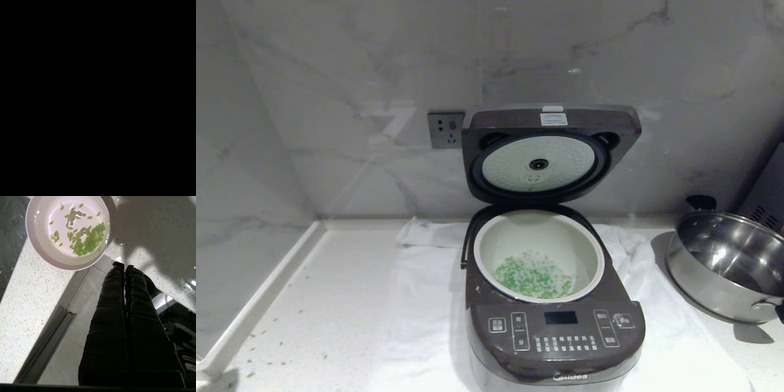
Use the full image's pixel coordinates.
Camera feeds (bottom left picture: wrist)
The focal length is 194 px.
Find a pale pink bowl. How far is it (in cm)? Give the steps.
Location: (39, 240)
Endpoints: (26, 220), (110, 228)
Apparent span = √((110 - 26)² + (228 - 220)²) = 84 px
Actual span ≈ 12.3 cm
Distance from the camera = focal length × actual span / apparent span = 194 × 12.3 / 84 = 28.4 cm
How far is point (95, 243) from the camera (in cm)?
29.3
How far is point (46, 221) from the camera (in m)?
0.29
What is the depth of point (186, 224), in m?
0.27
